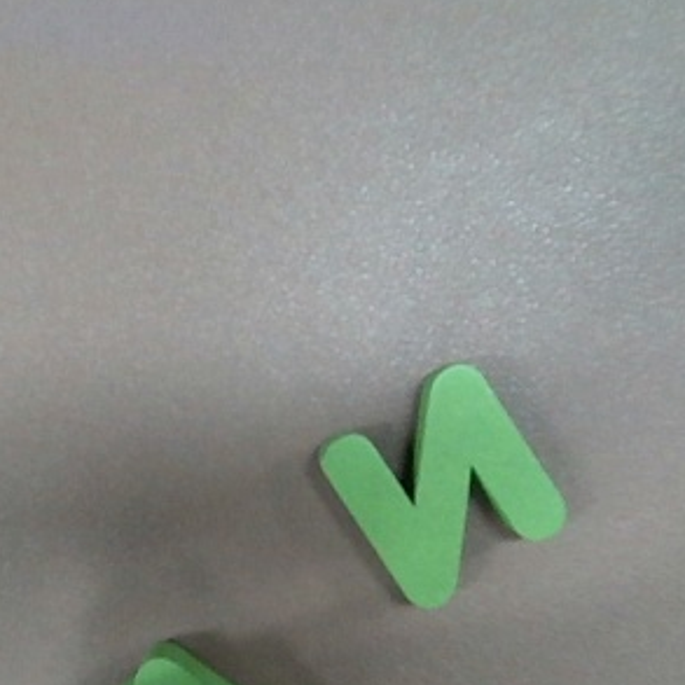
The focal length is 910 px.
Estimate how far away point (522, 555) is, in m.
0.152
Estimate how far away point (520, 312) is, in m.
0.149
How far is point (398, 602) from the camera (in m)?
0.154
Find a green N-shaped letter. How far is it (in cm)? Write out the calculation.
Position in the image: (471, 440)
Endpoints: (367, 536), (522, 436)
Size in pixels = √((522 − 367)² + (536 − 436)²) = 184 px
Actual size ≈ 2.9 cm
Depth = focal length × actual size / size in pixels = 910 × 2.9 / 184 = 14.3 cm
